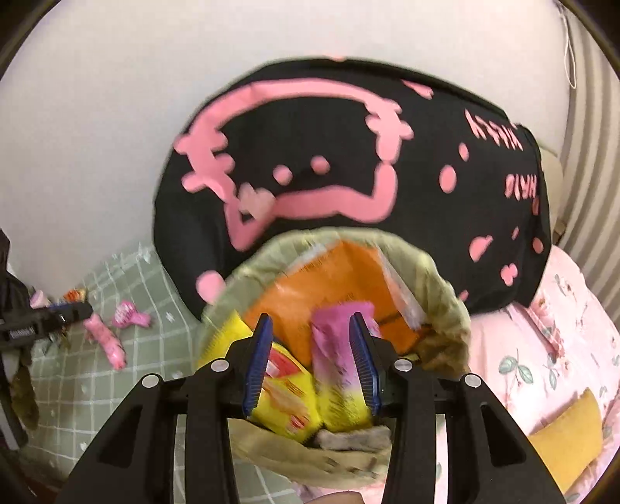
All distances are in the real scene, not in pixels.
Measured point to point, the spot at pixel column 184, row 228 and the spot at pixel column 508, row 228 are 28.0 inches apart.
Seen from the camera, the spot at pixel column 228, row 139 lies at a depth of 10.7 inches.
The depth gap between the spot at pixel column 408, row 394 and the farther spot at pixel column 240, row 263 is 9.7 inches.
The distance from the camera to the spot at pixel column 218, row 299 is 7.9 inches.
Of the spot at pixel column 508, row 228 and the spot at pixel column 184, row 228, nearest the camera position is the spot at pixel column 184, row 228.
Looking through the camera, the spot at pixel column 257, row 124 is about 10.2 inches away.
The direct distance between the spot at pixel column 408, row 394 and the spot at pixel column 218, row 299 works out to 7.1 inches.
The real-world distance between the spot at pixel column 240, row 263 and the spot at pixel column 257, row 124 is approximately 7.1 inches.
